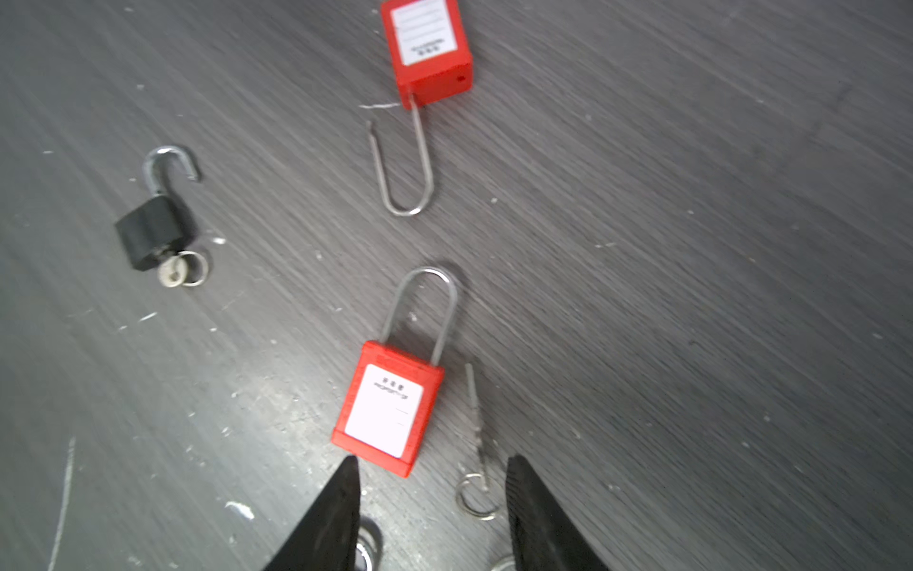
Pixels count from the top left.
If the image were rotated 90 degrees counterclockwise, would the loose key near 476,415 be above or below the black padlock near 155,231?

above

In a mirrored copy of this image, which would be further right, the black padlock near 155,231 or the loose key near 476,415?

the black padlock

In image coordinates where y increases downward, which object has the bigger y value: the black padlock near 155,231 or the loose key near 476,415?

the loose key

